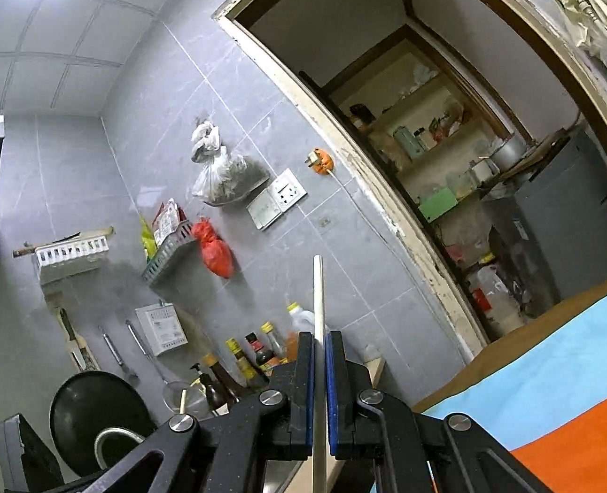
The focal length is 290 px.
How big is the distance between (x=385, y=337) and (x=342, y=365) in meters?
0.674

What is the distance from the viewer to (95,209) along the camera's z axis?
894mm

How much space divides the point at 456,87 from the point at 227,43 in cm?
155.4

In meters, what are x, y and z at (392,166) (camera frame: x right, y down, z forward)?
(0.588, -0.541, 1.828)

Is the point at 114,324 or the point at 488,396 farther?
the point at 114,324

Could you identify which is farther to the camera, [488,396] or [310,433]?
[488,396]

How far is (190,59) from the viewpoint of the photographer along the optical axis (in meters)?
0.834

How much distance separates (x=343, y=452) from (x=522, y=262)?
1.455m

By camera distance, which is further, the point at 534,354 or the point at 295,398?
the point at 534,354

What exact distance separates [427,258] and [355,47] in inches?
70.66

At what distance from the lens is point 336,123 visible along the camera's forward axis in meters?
0.704

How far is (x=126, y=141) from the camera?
103.9 centimetres

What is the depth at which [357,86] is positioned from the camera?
1.896m

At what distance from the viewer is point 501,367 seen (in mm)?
315

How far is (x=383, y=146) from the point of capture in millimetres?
1857

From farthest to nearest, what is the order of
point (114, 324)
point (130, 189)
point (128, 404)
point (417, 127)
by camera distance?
point (417, 127)
point (130, 189)
point (114, 324)
point (128, 404)

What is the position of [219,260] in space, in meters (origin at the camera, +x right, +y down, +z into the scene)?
(-0.238, 0.039, 0.798)

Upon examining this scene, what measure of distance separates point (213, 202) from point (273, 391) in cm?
72.9

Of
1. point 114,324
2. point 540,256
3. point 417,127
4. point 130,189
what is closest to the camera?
point 114,324

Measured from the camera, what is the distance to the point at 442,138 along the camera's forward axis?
1684 mm

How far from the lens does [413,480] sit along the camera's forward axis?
0.044m

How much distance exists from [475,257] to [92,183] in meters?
2.034

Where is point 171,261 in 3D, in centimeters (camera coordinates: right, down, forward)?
(-43.0, 4.3, 87.3)
